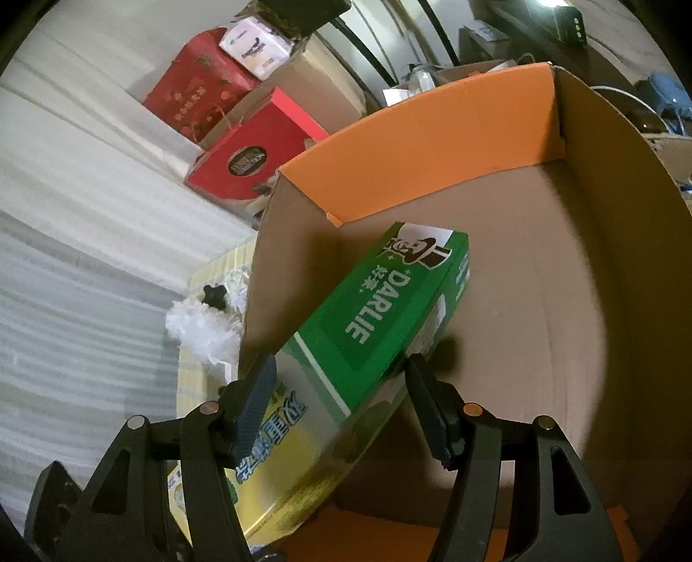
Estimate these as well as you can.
What is the depth separation between the spot at pixel (432, 184) and the spot at pixel (120, 350), the farther of the two in inches? A rough figure will do. Reply in plain English.
It's 8 in farther away.

What is the depth separation between the spot at pixel (317, 196) and the spot at pixel (123, 295), the farther of the two in inches? A rough figure will do. Reply in plain English.
It's 8 in farther away.

What is the depth separation between the spot at pixel (443, 262) and the spot at pixel (294, 266), the farther of the two in inches? A rough figure will do. Reply in plain English.
It's 4 in farther away.

Tell me the distance from the viewpoint to the spot at pixel (424, 450). Answer in inches. A rough figure will do. Reply in plain English.
It's about 6 in away.

I'm wondering how far the spot at pixel (432, 184) is from the spot at pixel (424, 450). Answer in inches. A rough figure will do. Reply in plain English.
About 9 in apart.

Length of the straight line joining the spot at pixel (443, 262) and the spot at pixel (123, 295) in inches? A rough figure will do. Reply in plain English.
About 23 in, straight-line.

